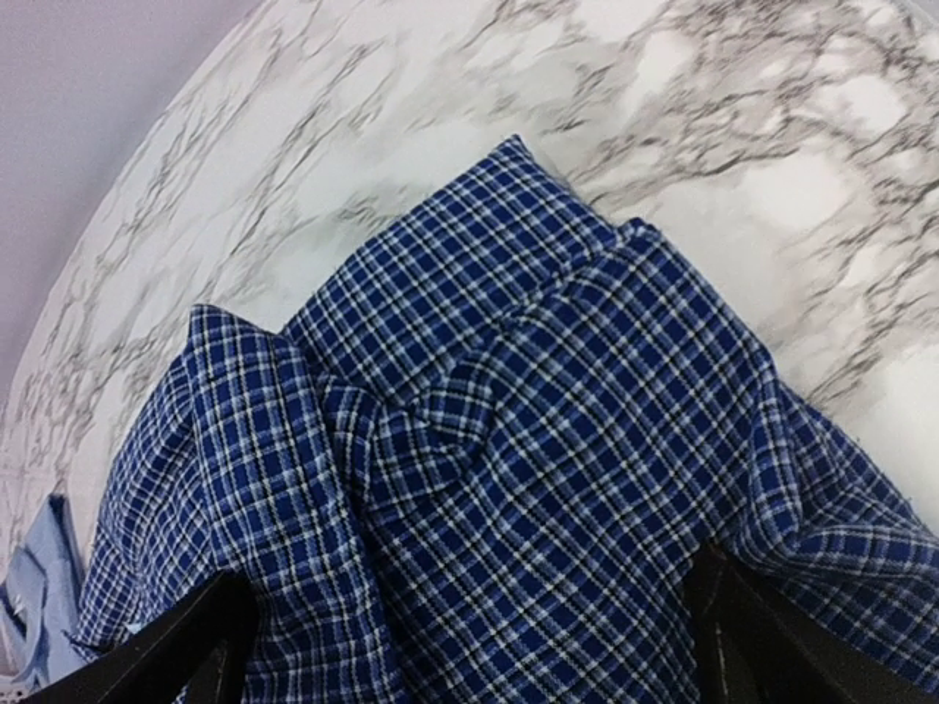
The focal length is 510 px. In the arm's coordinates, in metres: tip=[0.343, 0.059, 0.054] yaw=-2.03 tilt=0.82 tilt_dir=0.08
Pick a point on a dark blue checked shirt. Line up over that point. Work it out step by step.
Dark blue checked shirt: at (464, 477)
Where the gripper would land: (473, 598)
Gap right in the picture ~ -0.005 m
Gap up in the picture ~ 0.026 m
Picture right, in the arm's axes = (cos(yaw), sin(yaw)) = (cos(-2.03), sin(-2.03)) = (-0.443, -0.896)
Picture up, in the arm's axes = (-sin(yaw), cos(yaw)) = (0.896, -0.443)
Move = gap right * picture right + gap up * picture up = -0.005 * (-0.443, -0.896) + 0.026 * (0.896, -0.443) = (0.026, -0.007) m
New position = tip + move = (0.343, 0.059) + (0.026, -0.007) = (0.369, 0.052) m
Length of the move = sqrt(0.026**2 + (-0.007)**2) = 0.027 m
Lined up before the move (within 0.02 m)? 0.027 >= 0.02, so no
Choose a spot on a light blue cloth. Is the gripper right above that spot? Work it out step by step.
Light blue cloth: at (53, 575)
Where the gripper would land: (473, 598)
Gap right in the picture ~ -0.363 m
Gap up in the picture ~ -0.073 m (measured in the arm's xy plane; from this camera angle, the point appears above the landing spot)
Picture right, in the arm's axes = (cos(yaw), sin(yaw)) = (cos(-2.03), sin(-2.03)) = (-0.443, -0.896)
Picture up, in the arm's axes = (-sin(yaw), cos(yaw)) = (0.896, -0.443)
Move = gap right * picture right + gap up * picture up = -0.363 * (-0.443, -0.896) + (-0.073) * (0.896, -0.443) = (0.095, 0.358) m
New position = tip + move = (0.343, 0.059) + (0.095, 0.358) = (0.438, 0.417) m
Length of the move = sqrt(0.095**2 + 0.358**2) = 0.370 m
Lined up (within 0.02 m)? 0.370 >= 0.02, so no
